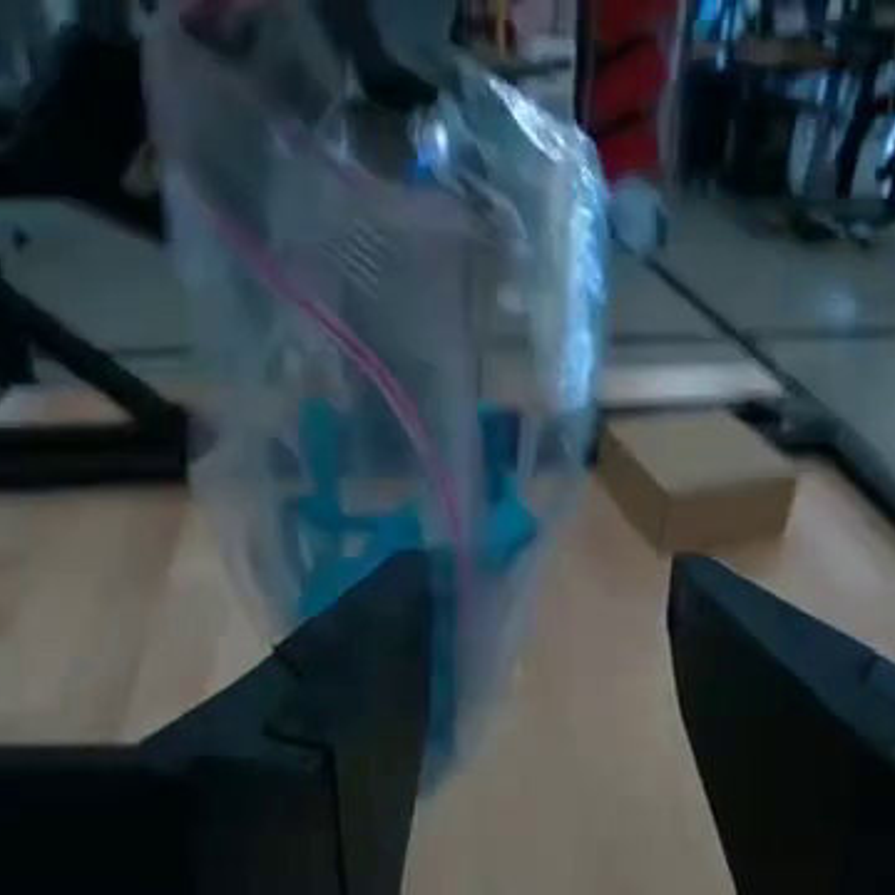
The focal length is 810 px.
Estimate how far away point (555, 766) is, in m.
0.407
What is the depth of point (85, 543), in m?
0.562
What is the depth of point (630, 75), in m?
3.621
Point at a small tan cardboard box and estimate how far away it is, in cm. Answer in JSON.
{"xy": [697, 481], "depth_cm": 55.4}
